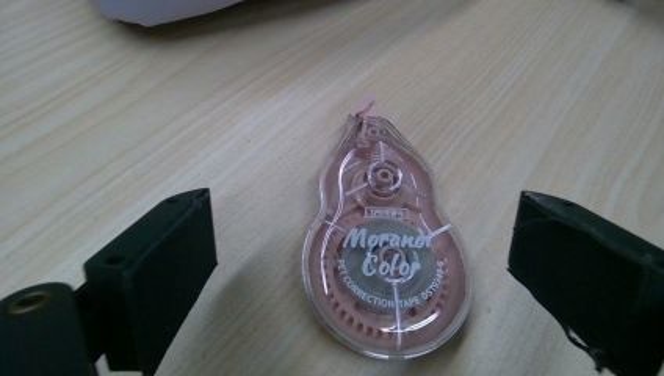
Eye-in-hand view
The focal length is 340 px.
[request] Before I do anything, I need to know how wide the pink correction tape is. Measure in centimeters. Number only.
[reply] 5.2
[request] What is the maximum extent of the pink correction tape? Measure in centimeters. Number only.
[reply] 7.3
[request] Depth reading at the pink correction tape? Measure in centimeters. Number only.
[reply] 10.2
